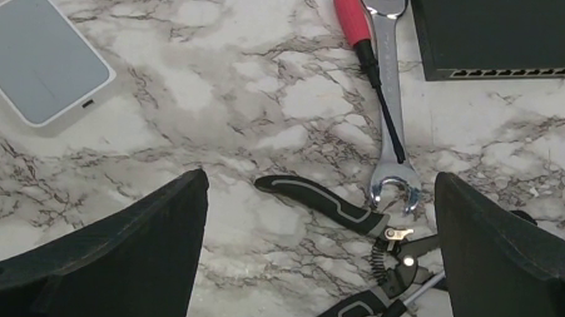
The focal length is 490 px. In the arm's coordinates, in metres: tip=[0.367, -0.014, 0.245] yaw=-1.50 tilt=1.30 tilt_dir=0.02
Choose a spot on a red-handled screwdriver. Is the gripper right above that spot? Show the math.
Red-handled screwdriver: pixel (351, 11)
Spot straight below the gripper: (273, 274)
Gap right in the picture ≈ 0.055 m
Gap up in the picture ≈ 0.219 m
Picture right, in the arm's axes = (cos(yaw), sin(yaw)) = (cos(-1.50), sin(-1.50)) = (0.071, -0.997)
Picture up, in the arm's axes = (-sin(yaw), cos(yaw)) = (0.997, 0.071)
Move = gap right * picture right + gap up * picture up = 0.055 * (0.071, -0.997) + 0.219 * (0.997, 0.071) = (0.222, -0.039) m
Target = tip + move = (0.367, -0.014) + (0.222, -0.039) = (0.589, -0.053) m
Distance to move = sqrt(0.222^2 + (-0.039)^2) = 0.225 m
Lined up (within 0.02 m)? 0.225 >= 0.02, so no
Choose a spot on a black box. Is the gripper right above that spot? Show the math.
Black box: pixel (484, 26)
Spot straight below the gripper: (273, 274)
Gap right in the picture ≈ 0.173 m
Gap up in the picture ≈ 0.212 m
Picture right, in the arm's axes = (cos(yaw), sin(yaw)) = (cos(-1.50), sin(-1.50)) = (0.071, -0.997)
Picture up, in the arm's axes = (-sin(yaw), cos(yaw)) = (0.997, 0.071)
Move = gap right * picture right + gap up * picture up = 0.173 * (0.071, -0.997) + 0.212 * (0.997, 0.071) = (0.224, -0.157) m
Target = tip + move = (0.367, -0.014) + (0.224, -0.157) = (0.591, -0.171) m
Distance to move = sqrt(0.224^2 + (-0.157)^2) = 0.274 m
Lined up (within 0.02 m)? 0.274 >= 0.02, so no
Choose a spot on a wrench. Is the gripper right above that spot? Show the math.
Wrench: pixel (383, 9)
Spot straight below the gripper: (273, 274)
Gap right in the picture ≈ 0.087 m
Gap up in the picture ≈ 0.232 m
Picture right, in the arm's axes = (cos(yaw), sin(yaw)) = (cos(-1.50), sin(-1.50)) = (0.071, -0.997)
Picture up, in the arm's axes = (-sin(yaw), cos(yaw)) = (0.997, 0.071)
Move = gap right * picture right + gap up * picture up = 0.087 * (0.071, -0.997) + 0.232 * (0.997, 0.071) = (0.237, -0.070) m
Target = tip + move = (0.367, -0.014) + (0.237, -0.070) = (0.604, -0.084) m
Distance to move = sqrt(0.237^2 + (-0.070)^2) = 0.247 m
Lined up (within 0.02 m)? 0.247 >= 0.02, so no
